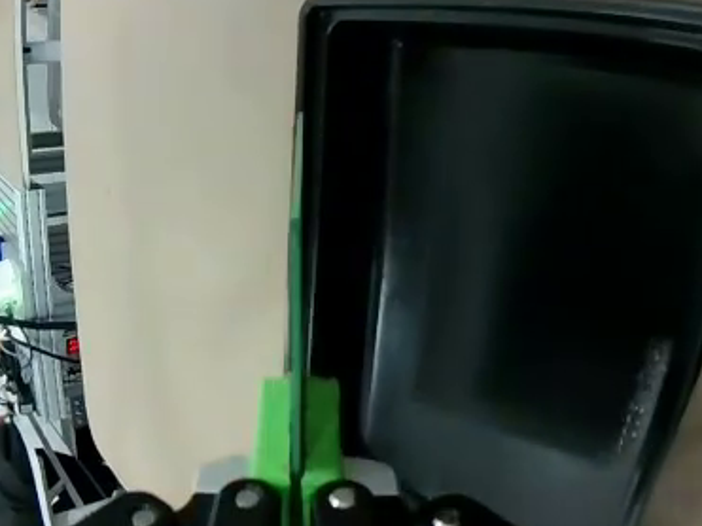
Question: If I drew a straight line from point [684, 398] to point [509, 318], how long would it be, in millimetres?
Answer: It comes to 75 millimetres.

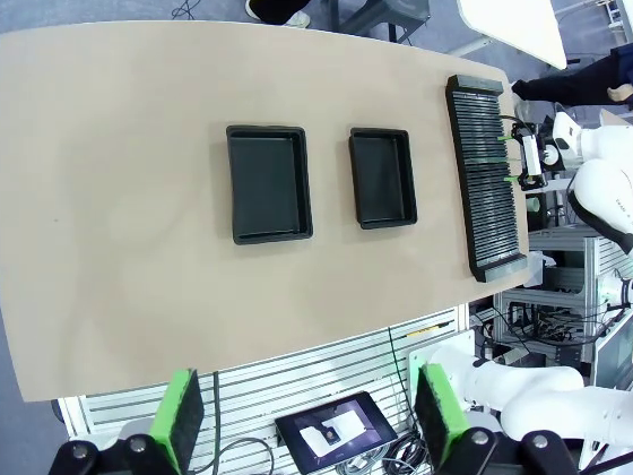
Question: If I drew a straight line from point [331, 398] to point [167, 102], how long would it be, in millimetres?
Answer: It comes to 717 millimetres.

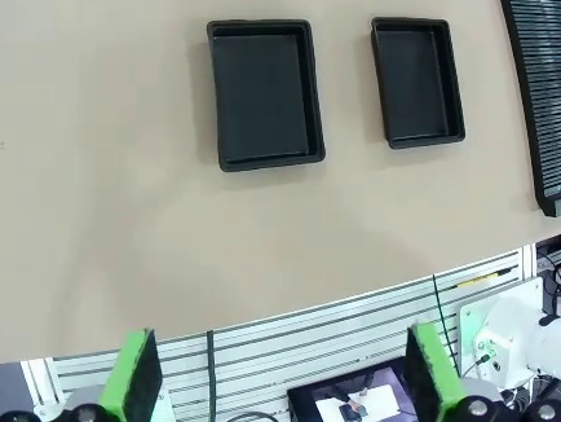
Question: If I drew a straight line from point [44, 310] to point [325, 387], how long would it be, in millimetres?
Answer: It comes to 498 millimetres.

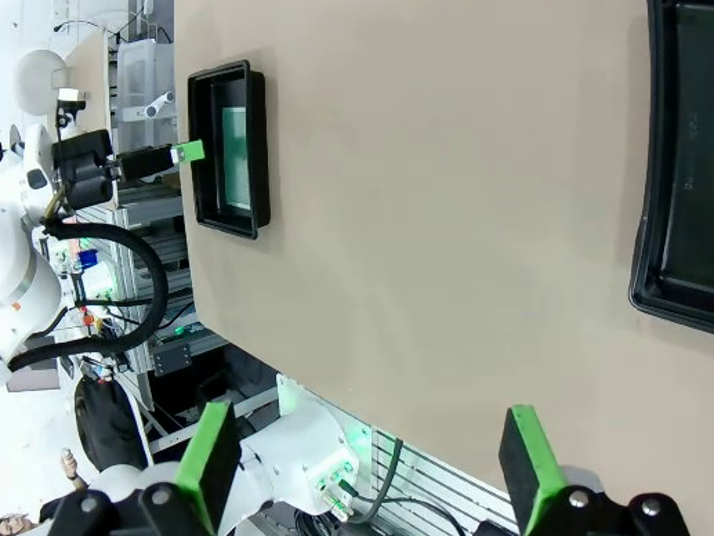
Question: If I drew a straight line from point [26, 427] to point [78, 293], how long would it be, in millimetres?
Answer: It comes to 1619 millimetres.

